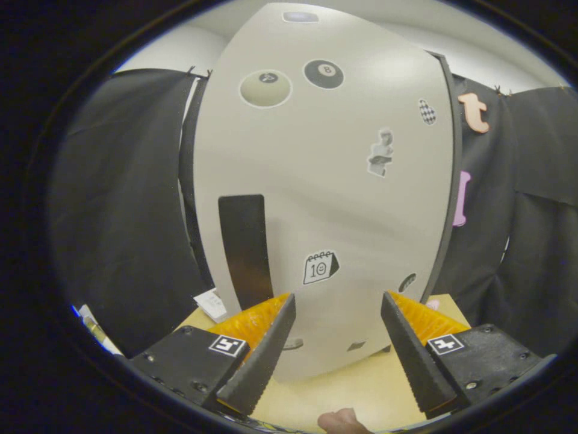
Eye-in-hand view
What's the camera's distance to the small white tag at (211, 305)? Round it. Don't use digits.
sixty-one centimetres
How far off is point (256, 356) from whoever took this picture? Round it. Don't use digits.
seven centimetres
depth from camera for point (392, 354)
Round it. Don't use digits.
forty centimetres
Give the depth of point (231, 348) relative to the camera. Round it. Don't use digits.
seven centimetres
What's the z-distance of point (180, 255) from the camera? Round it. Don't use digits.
ninety-five centimetres
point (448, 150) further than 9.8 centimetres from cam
yep
